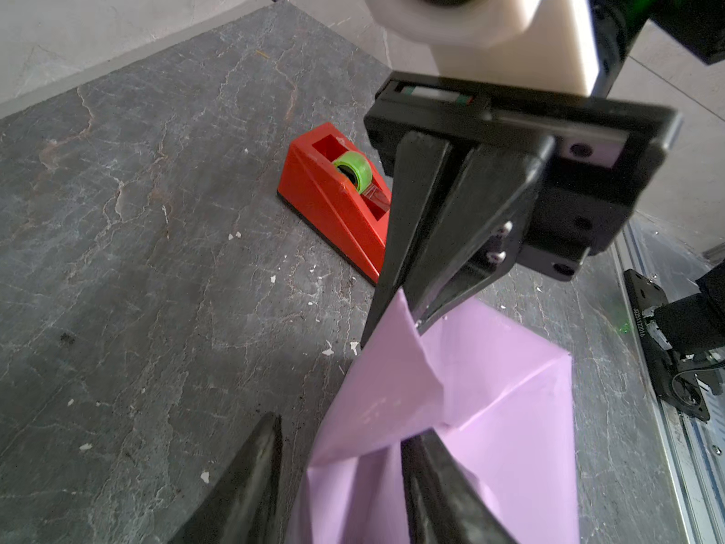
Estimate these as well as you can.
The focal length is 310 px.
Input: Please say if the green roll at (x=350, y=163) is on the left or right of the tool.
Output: right
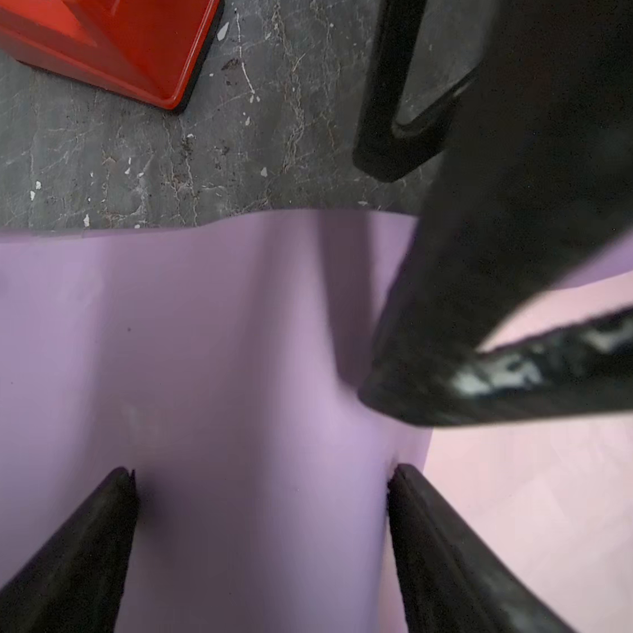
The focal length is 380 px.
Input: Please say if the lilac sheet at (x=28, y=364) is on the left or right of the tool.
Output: left
